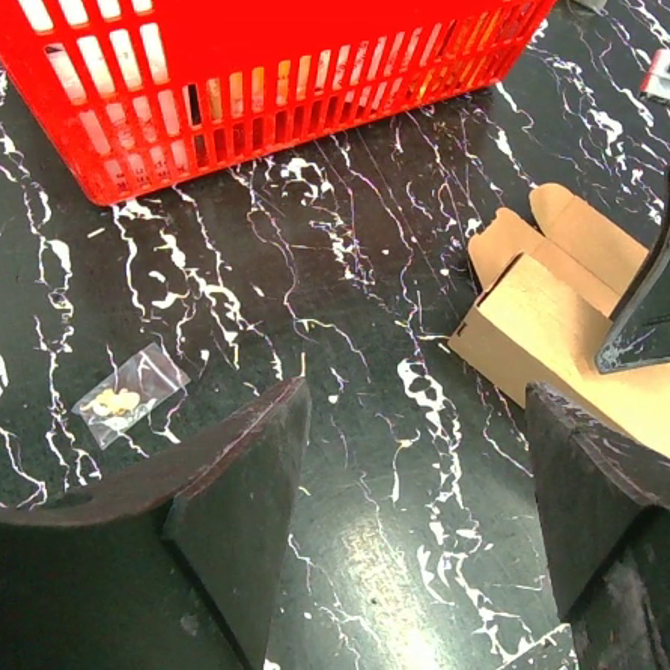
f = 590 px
### Would you say the cardboard at (535, 327) sits to the left of the claw?
no

### To place the red basket at (167, 67) at the cardboard at (535, 327), would a person move it down or up in the picture?
down

### If the red basket at (167, 67) stays put, which way does the cardboard at (535, 327) go to reach it, right or left?
left

### Will moving the gripper forward by 6 in overshoot the red basket at (167, 67) at the fingertips?
no

